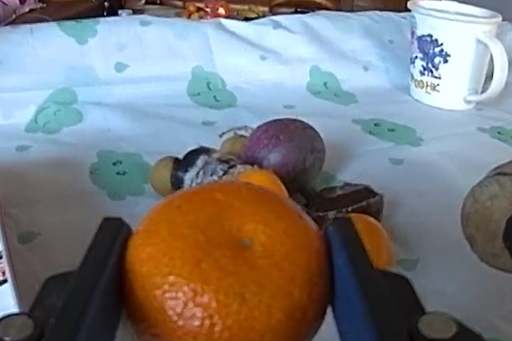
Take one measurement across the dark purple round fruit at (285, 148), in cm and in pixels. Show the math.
Real span ≈ 4.7 cm
Edge pixels: (253, 130), (322, 168)
Apparent span = √((322 − 253)² + (168 − 130)²) = 79 px
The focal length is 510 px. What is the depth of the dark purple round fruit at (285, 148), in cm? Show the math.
Depth = focal length × real span / apparent span = 510 × 4.7 / 79 = 30.3 cm
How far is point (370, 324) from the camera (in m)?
0.078
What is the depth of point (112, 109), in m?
0.430
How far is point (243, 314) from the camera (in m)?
0.090
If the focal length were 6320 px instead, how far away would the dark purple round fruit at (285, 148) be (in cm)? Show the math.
Depth = focal length × real span / apparent span = 6320 × 4.7 / 79 = 376.0 cm
